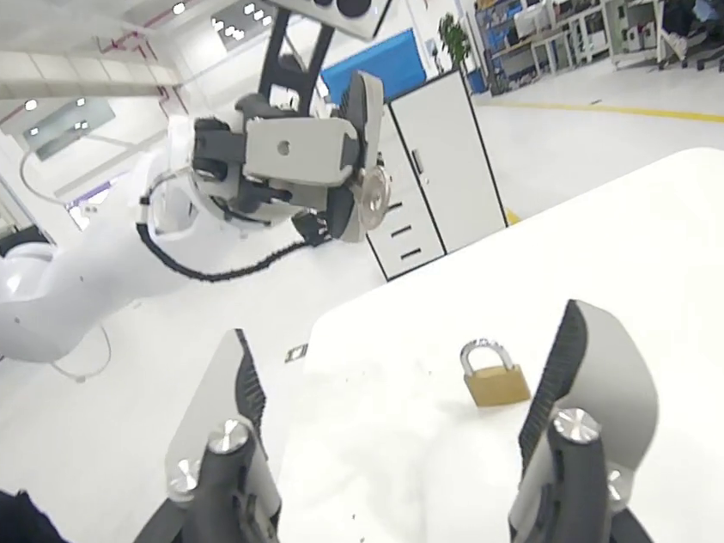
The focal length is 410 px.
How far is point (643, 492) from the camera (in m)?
0.221
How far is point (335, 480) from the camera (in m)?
0.346
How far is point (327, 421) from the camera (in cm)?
42.2
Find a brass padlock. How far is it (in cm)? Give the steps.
Location: (495, 386)
Edges: (467, 384), (515, 364)
Apparent span = sqrt((515 - 467)**2 + (384 - 364)**2) = 52 px
Actual span ~ 4.0 cm
Depth = focal length * actual span / apparent span = 410 * 4.0 / 52 = 31.5 cm
